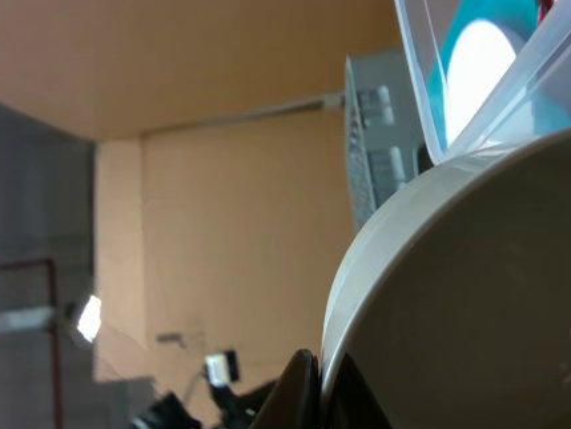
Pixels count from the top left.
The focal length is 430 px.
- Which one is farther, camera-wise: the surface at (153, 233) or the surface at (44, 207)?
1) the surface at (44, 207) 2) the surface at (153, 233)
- 1)
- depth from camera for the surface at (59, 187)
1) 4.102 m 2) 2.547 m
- 2)
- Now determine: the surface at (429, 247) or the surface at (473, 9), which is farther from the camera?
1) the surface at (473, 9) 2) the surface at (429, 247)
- 1)
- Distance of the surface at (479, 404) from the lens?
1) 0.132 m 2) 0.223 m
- 1)
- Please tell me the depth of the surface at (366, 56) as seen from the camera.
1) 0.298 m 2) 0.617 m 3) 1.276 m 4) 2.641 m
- 2)
